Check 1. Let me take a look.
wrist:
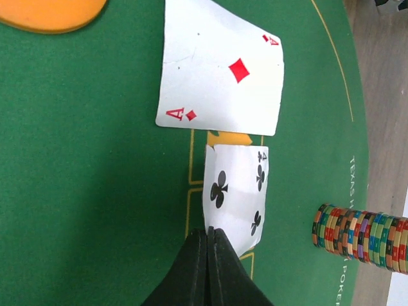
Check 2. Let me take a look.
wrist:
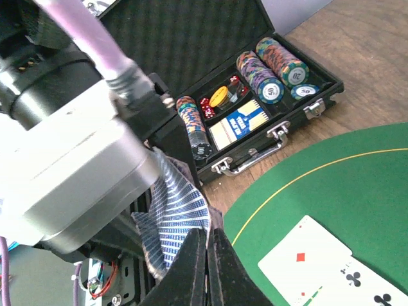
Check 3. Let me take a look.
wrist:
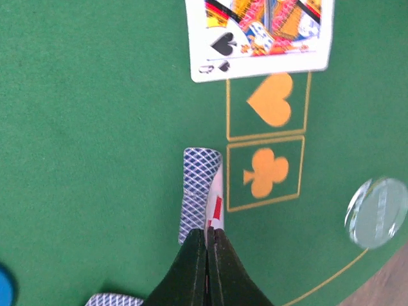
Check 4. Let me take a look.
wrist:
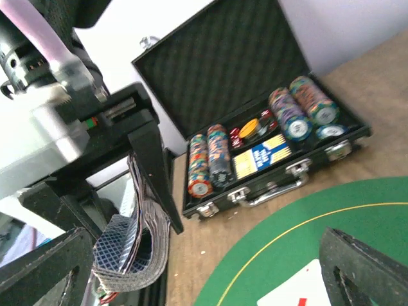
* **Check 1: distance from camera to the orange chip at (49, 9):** 7.4 centimeters
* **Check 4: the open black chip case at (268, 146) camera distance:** 41.4 centimeters
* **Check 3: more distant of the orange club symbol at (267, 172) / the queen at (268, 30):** the orange club symbol
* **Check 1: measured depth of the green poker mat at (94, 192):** 9.1 centimeters
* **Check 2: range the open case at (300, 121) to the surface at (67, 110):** 32.2 centimeters
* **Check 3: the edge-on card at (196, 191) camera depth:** 13.9 centimeters
